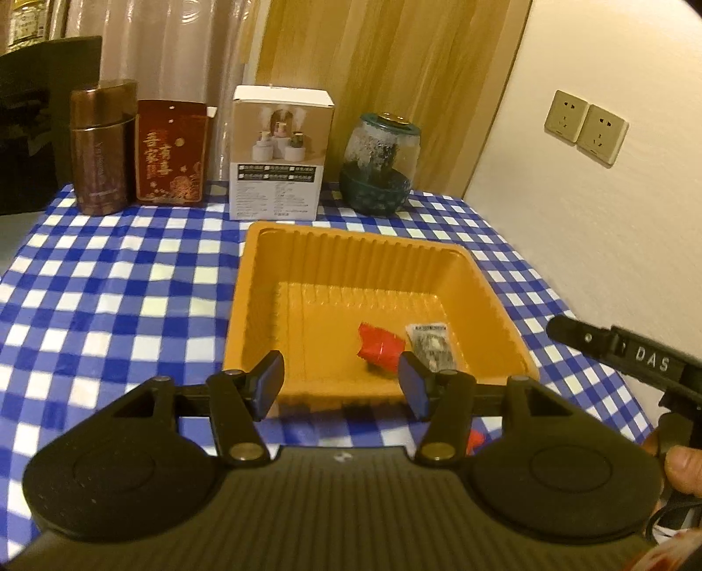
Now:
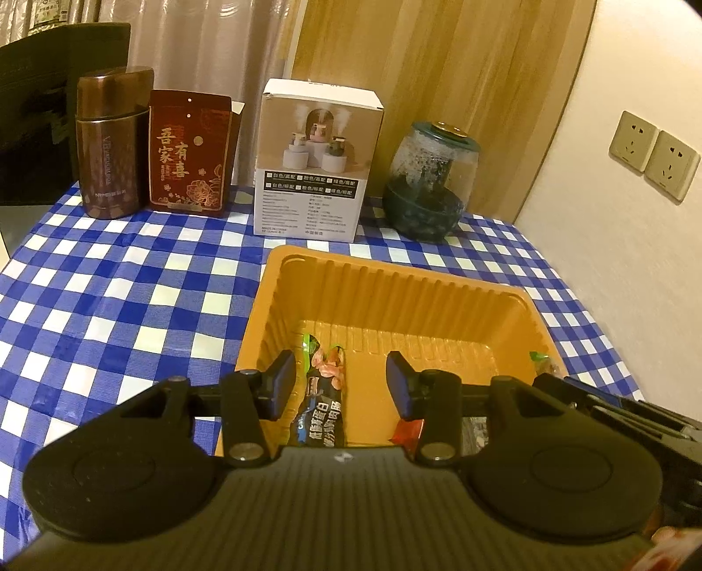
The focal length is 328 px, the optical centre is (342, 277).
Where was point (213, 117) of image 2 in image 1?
[192, 121]
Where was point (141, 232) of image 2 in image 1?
[133, 224]
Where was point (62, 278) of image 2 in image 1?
[68, 267]
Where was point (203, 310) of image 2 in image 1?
[195, 281]
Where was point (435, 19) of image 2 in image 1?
[379, 23]
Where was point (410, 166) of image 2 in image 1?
[360, 152]
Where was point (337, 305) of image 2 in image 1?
[304, 268]
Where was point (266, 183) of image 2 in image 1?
[239, 174]
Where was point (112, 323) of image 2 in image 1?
[119, 297]
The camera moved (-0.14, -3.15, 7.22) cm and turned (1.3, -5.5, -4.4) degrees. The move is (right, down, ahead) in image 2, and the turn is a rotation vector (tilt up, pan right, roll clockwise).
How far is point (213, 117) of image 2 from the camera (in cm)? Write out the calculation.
Same point in image 1: (192, 121)
Lens distortion: too large to triangulate
Depth by eye: about 33.3 cm
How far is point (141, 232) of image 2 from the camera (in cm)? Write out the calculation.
Same point in image 1: (133, 224)
Lens distortion: too large to triangulate
Depth by eye: about 35.7 cm
